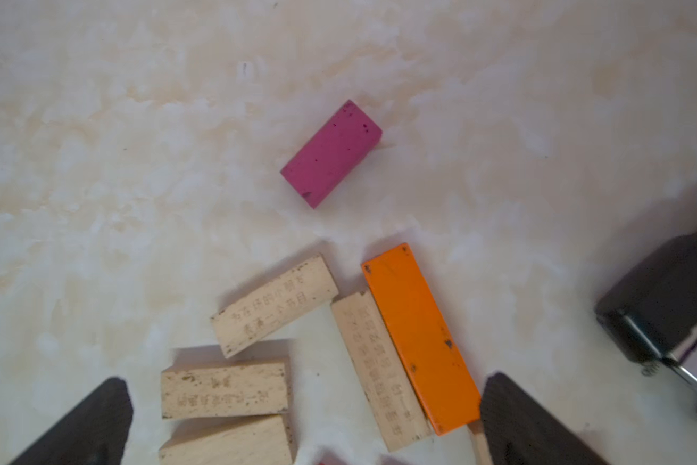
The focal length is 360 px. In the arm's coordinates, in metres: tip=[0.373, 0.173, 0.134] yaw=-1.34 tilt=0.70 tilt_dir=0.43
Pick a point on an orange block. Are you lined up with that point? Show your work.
Orange block: pixel (419, 332)
Where the gripper would land if lowered vertically: (336, 333)
Error right in the picture ≈ 0.045 m
Error up in the picture ≈ 0.003 m
Picture right, in the arm's axes = (cos(yaw), sin(yaw)) = (cos(-1.34), sin(-1.34)) = (0.229, -0.973)
Picture up, in the arm's axes = (-sin(yaw), cos(yaw)) = (0.973, 0.229)
Move = error right · picture right + error up · picture up = 0.045 · (0.229, -0.973) + 0.003 · (0.973, 0.229) = (0.013, -0.043) m
New position = tip + move = (0.373, 0.173) + (0.013, -0.043) = (0.386, 0.130) m
Length of the move = √(0.013² + (-0.043)²) = 0.045 m
Lined up (within 0.02 m)? 0.045 ≥ 0.02, so no
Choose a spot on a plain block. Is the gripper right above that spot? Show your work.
Plain block: pixel (246, 388)
Where the gripper would land if lowered vertically: (336, 333)
Error right in the picture ≈ -0.051 m
Error up in the picture ≈ -0.028 m
Picture right, in the arm's axes = (cos(yaw), sin(yaw)) = (cos(-1.34), sin(-1.34)) = (0.229, -0.973)
Picture up, in the arm's axes = (-sin(yaw), cos(yaw)) = (0.973, 0.229)
Move = error right · picture right + error up · picture up = -0.051 · (0.229, -0.973) + (-0.028) · (0.973, 0.229) = (-0.039, 0.043) m
New position = tip + move = (0.373, 0.173) + (-0.039, 0.043) = (0.334, 0.216) m
Length of the move = √((-0.039)² + 0.043²) = 0.058 m
Lined up (within 0.02 m)? 0.058 ≥ 0.02, so no
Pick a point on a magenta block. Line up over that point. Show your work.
Magenta block: pixel (348, 135)
Where the gripper would land if lowered vertically: (336, 333)
Error right in the picture ≈ 0.010 m
Error up in the picture ≈ 0.108 m
Picture right, in the arm's axes = (cos(yaw), sin(yaw)) = (cos(-1.34), sin(-1.34)) = (0.229, -0.973)
Picture up, in the arm's axes = (-sin(yaw), cos(yaw)) = (0.973, 0.229)
Move = error right · picture right + error up · picture up = 0.010 · (0.229, -0.973) + 0.108 · (0.973, 0.229) = (0.107, 0.015) m
New position = tip + move = (0.373, 0.173) + (0.107, 0.015) = (0.480, 0.188) m
Length of the move = √(0.107² + 0.015²) = 0.108 m
Lined up already (within 0.02 m)? 0.108 ≥ 0.02, so no
